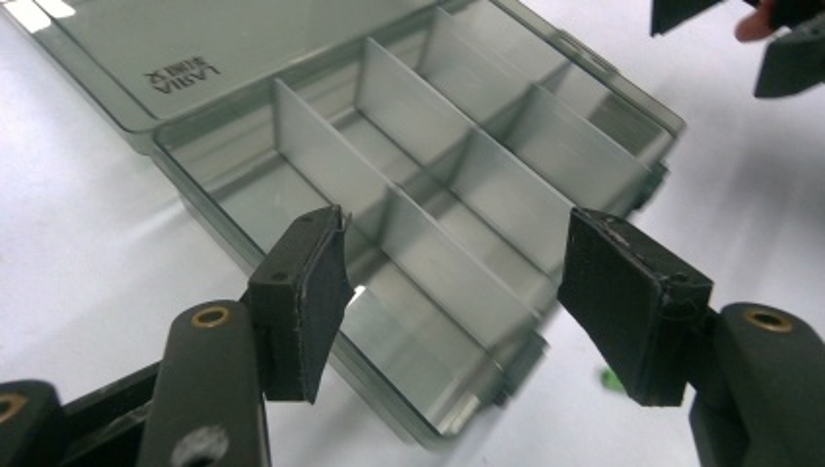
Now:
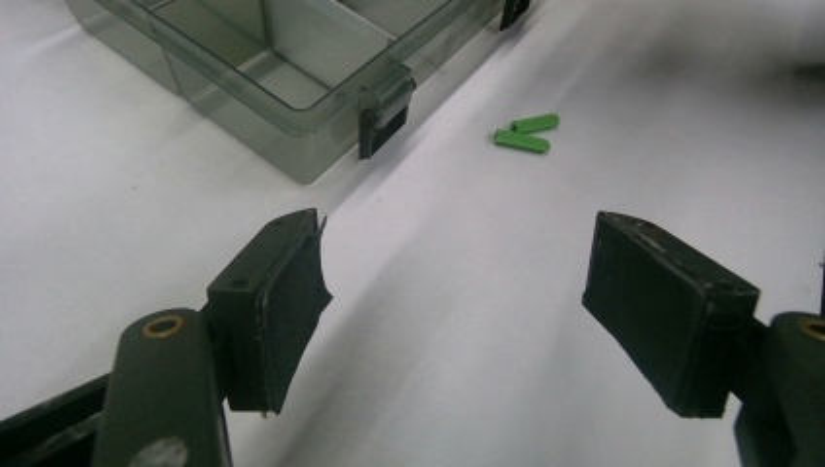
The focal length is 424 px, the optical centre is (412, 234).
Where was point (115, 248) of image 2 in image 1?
out of view
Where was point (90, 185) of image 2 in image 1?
hidden
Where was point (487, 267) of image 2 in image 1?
out of view
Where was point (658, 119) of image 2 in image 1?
hidden
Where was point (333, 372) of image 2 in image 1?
out of view
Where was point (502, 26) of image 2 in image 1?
hidden
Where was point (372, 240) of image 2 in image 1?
out of view
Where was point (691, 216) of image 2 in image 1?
out of view
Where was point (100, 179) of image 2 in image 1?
hidden
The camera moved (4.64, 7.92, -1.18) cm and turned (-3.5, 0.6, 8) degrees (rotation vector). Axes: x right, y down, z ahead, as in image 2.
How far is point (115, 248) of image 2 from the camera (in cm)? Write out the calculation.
Match in image 1: out of view, so can't triangulate
Estimated depth ≈ 13.7 cm
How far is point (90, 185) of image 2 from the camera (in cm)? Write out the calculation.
Match in image 1: hidden, so can't triangulate
Estimated depth ≈ 14.6 cm
